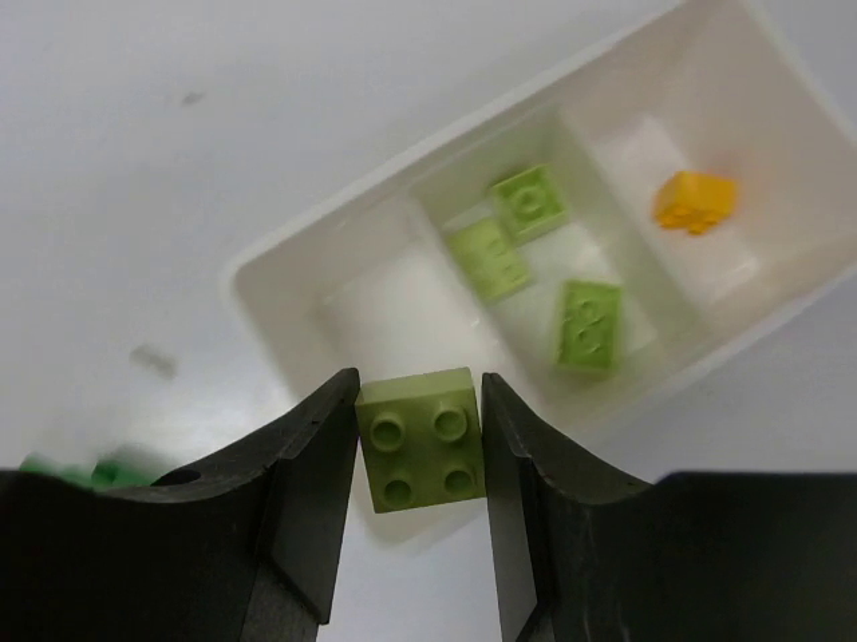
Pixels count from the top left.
Turn the picture a full 360 degrees. Is the orange lego @ (x=691, y=201) now to the right or left of the lime brick @ (x=418, y=421)?
A) right
B) left
A
To push the lime brick @ (x=418, y=421) toward the orange lego @ (x=691, y=201), should I put my hand on the left or right side of the lime brick @ (x=418, y=421), as seen from the camera?
A) right
B) left
B
If the lime brick @ (x=418, y=421) and the orange lego @ (x=691, y=201) were lined up directly in front of the lens without changing how far each is from it, which would be at least partly hidden, the lime brick @ (x=418, y=421) or the orange lego @ (x=691, y=201)?
A) the lime brick
B) the orange lego
B
